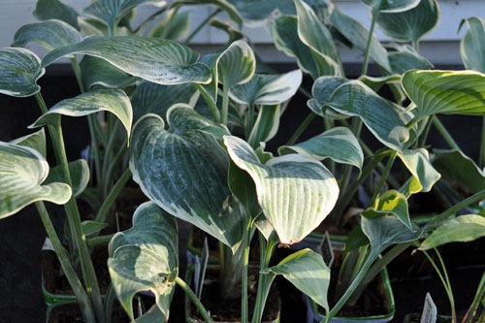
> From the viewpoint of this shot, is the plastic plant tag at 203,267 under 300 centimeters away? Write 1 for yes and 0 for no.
1
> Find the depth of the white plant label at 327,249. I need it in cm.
121.9
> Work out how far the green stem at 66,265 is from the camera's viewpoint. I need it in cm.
108.2
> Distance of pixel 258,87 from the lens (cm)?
126.9
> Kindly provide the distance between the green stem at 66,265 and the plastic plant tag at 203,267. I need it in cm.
16.4
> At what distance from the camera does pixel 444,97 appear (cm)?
103.6
